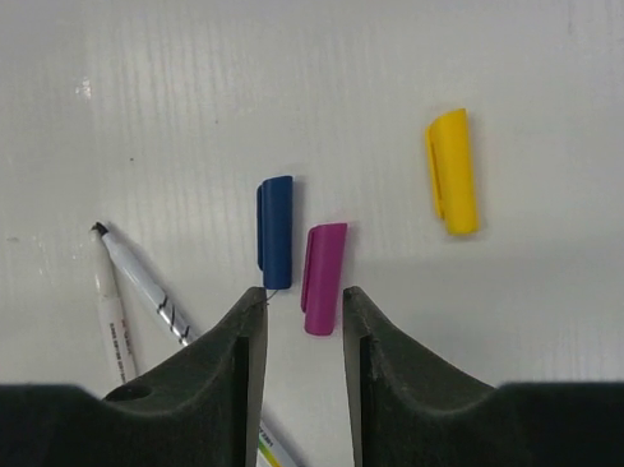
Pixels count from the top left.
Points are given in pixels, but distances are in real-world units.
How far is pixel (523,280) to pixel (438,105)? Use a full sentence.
A string stretched from pixel (523,280) to pixel (438,105) would measure 6.8 centimetres.
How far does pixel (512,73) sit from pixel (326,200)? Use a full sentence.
The segment joining pixel (326,200) and pixel (512,73) has a length of 7.7 centimetres.
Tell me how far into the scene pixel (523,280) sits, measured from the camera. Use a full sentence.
From where the picture was taken, pixel (523,280) is about 17.3 centimetres away.
